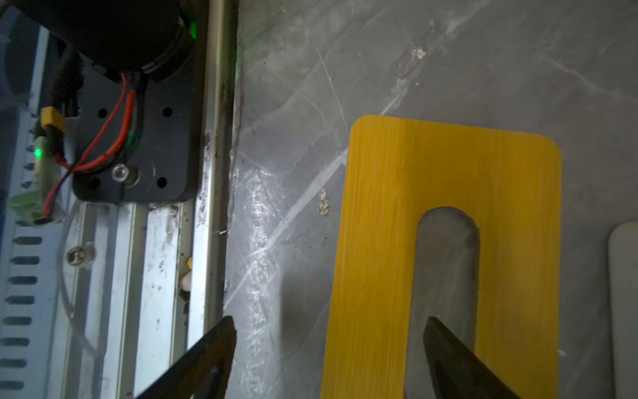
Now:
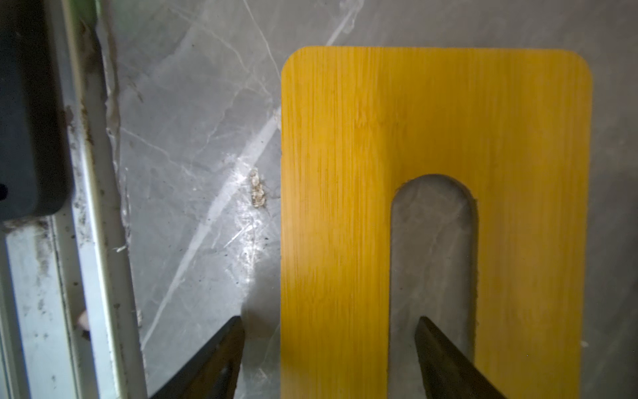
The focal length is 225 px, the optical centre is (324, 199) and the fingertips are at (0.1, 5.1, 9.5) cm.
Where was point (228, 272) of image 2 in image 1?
[295, 258]
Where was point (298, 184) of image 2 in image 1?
[354, 202]
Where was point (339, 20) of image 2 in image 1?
[390, 99]
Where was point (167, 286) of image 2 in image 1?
[250, 263]
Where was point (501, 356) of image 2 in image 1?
[495, 350]
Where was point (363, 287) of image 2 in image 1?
[393, 281]
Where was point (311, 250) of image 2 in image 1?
[358, 250]
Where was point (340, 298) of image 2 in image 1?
[376, 287]
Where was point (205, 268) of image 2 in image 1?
[279, 254]
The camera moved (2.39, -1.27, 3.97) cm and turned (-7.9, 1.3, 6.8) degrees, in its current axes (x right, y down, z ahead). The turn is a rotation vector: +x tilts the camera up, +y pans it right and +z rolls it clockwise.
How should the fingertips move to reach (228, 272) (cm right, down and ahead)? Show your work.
Match in image 1: (295, 258)
Lens distortion: small
Without the rotation = (295, 258) rotated by (7.9, -1.3, -6.8) degrees = (296, 229)
Shift in x = 296 - 228 = 68 px
Pixels from centre = 296 - 324 = -28 px
Depth = (focal length * move right - pixels from centre * move ahead) / shift = (225 * 2.39 - (-28) * 3.97) / 68 = (537.75 - (-111.16)) / 68 = 648.91 / 68 = 9.5 cm
Right of the camera: about -4.1 cm
Down from the camera: about 2.9 cm
Offset = (right, down, depth) - fingertips = (-4.1, 2.9, 9.5) - (0.1, 5.1, 9.5) = (-4.2, -2.2, 0.0) cm
Would closing now pinch that exact spot? no
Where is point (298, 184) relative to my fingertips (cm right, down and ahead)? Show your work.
Match in image 1: (354, 202)
Lens distortion: small
Without the rotation = (354, 202) rotated by (7.9, -1.3, -6.8) degrees = (347, 168)
Shift in x = 347 - 298 = 49 px
Pixels from centre = 347 - 324 = 23 px
Depth = (focal length * move right - pixels from centre * move ahead) / shift = (225 * 2.39 - 23 * 3.97) / 49 = (537.75 - 91.31) / 49 = 446.44 / 49 = 9.1 cm
Right of the camera = (x - centre x) * depth / focal length = (298 - 324) * 9.1 / 225 = -1.1 cm
Down from the camera = (y - centre y) * depth / focal length = (184 - 199) * 9.1 / 225 = -0.6 cm
Offset = (right, down, depth) - fingertips = (-1.1, -0.6, 9.1) - (0.1, 5.1, 9.5) = (-1.2, -5.7, -0.4) cm
Would closing now pinch that exact spot? no
